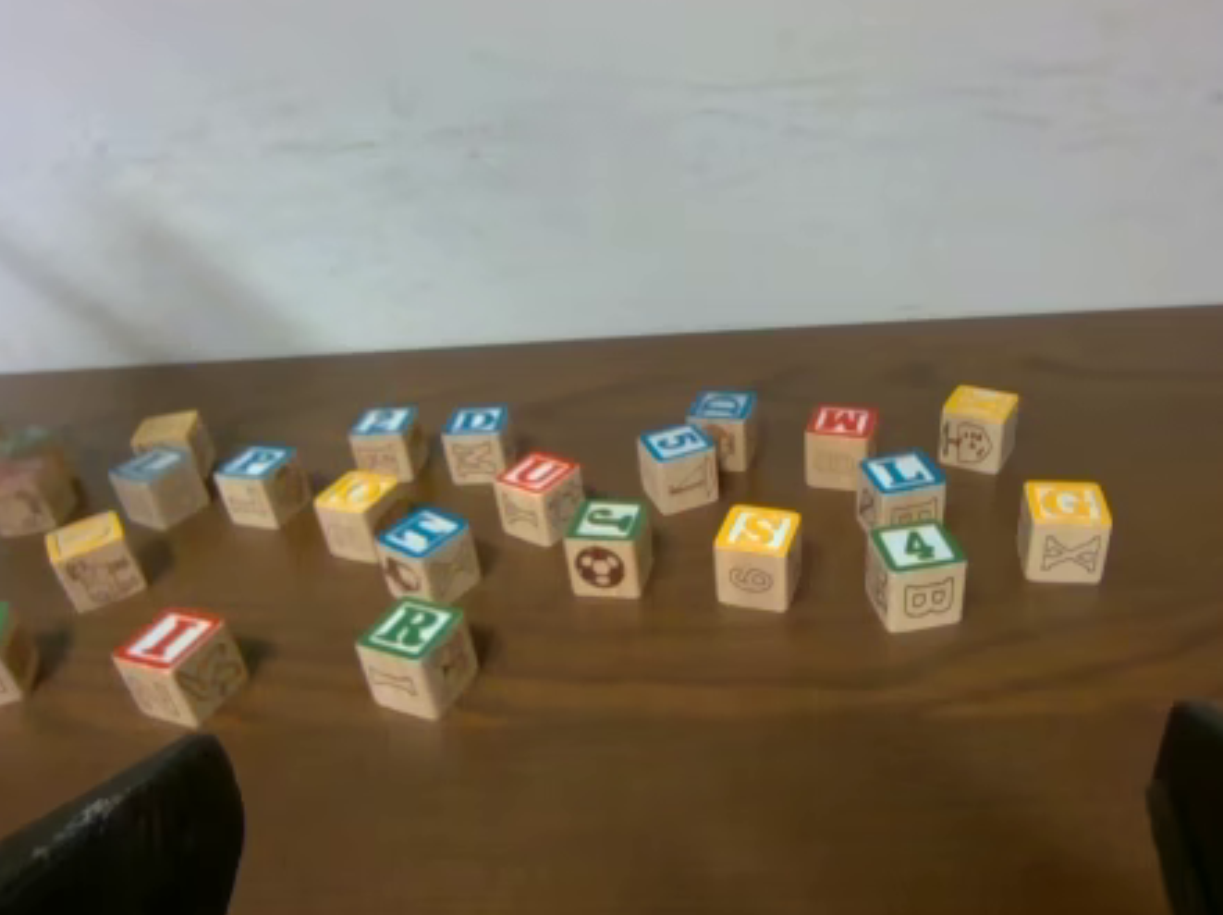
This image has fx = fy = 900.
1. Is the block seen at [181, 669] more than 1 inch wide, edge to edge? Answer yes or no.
Yes
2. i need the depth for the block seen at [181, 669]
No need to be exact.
Maybe 13 inches.
